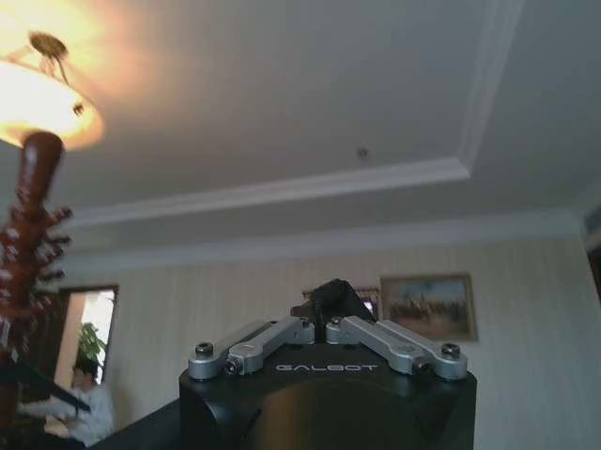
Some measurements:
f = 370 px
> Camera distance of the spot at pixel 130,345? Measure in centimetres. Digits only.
413.9
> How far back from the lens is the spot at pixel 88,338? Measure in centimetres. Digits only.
447.2
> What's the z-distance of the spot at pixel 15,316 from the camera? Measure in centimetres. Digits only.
74.6
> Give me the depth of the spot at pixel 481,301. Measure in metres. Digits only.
3.268
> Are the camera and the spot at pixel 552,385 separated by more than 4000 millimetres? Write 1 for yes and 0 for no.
0
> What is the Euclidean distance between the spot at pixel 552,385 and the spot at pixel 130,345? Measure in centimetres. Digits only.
412.6
